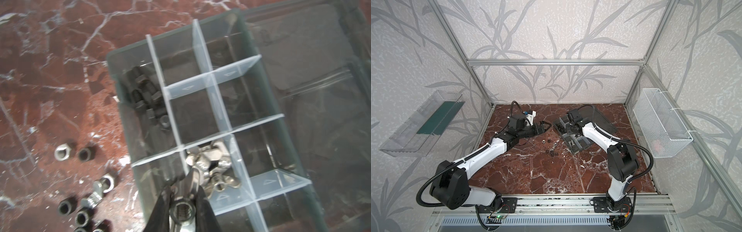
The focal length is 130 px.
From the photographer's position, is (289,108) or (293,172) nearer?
(293,172)

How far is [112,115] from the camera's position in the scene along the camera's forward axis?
223 mm

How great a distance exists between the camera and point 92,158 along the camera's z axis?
211mm

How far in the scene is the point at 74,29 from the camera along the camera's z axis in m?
0.25

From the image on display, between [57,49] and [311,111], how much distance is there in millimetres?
450

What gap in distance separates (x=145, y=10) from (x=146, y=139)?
0.22 meters

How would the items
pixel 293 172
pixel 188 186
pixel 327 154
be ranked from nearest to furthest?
pixel 188 186 → pixel 293 172 → pixel 327 154

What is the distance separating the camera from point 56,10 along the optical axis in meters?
0.25

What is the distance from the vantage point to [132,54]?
19.5 centimetres

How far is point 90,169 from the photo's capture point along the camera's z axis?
0.21 meters

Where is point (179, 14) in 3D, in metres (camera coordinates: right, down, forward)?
(-0.003, -0.174, 0.239)

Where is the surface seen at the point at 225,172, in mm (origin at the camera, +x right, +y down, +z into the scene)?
(68, 80, 198)

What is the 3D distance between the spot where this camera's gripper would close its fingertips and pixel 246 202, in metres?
0.10

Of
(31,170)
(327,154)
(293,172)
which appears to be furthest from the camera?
(31,170)

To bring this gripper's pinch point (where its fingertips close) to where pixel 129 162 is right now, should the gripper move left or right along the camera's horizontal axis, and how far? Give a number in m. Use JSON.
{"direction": "left", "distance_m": 0.081}

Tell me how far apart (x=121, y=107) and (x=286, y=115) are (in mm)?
248

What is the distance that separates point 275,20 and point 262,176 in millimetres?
241

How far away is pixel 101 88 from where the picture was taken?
0.23 meters

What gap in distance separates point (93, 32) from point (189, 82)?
8.50 inches

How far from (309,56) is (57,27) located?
1.481 ft

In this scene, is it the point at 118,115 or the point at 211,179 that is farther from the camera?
the point at 118,115

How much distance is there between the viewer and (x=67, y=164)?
21.7 cm

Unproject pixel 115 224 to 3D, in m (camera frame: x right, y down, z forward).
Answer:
(-0.100, 0.156, 0.202)

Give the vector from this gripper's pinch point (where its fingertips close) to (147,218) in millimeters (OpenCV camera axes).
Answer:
(-39, 66, 65)

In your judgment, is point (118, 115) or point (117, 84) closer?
point (117, 84)

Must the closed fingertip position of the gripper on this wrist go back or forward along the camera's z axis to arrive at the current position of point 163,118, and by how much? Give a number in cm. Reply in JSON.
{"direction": "forward", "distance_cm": 10.7}

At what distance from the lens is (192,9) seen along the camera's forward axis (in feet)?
0.78
